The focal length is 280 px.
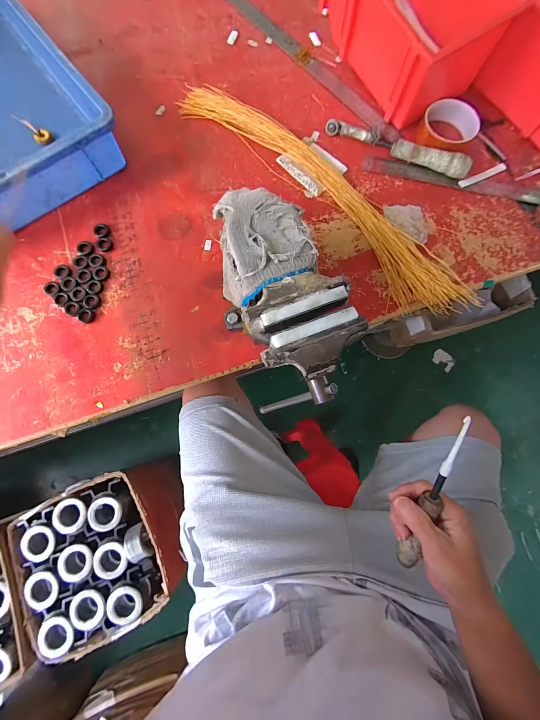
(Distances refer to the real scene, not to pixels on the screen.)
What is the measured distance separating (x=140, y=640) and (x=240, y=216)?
1.37 m

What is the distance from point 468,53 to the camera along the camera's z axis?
0.38m

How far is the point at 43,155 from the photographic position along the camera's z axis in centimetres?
33.7

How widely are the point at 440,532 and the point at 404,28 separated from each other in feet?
2.02

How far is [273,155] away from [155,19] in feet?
1.15

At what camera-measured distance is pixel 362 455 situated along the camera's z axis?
1.09m

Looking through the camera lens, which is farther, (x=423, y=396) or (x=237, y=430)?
(x=423, y=396)

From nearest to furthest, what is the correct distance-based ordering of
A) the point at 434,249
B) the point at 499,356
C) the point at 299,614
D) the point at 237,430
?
the point at 299,614, the point at 434,249, the point at 237,430, the point at 499,356

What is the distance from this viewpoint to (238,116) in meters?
0.44

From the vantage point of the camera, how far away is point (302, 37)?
489 millimetres

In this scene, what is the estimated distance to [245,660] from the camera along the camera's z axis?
0.28 m

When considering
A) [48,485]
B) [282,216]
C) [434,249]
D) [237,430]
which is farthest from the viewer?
[48,485]

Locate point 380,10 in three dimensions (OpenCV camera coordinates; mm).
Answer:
(156, -494, 384)

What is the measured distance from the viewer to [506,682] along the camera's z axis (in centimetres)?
27.8

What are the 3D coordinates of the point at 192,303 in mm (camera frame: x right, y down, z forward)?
(-105, -79, 387)

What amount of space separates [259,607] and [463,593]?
0.23 meters

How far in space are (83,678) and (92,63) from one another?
156.2cm

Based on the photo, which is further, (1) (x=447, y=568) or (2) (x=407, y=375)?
(2) (x=407, y=375)

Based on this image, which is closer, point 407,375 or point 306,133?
point 306,133

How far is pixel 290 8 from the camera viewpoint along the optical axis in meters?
0.49

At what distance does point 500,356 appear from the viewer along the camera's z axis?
3.820 ft

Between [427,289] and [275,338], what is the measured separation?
25.2 centimetres

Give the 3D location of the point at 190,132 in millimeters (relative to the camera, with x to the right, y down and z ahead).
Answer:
(-127, -364, 443)
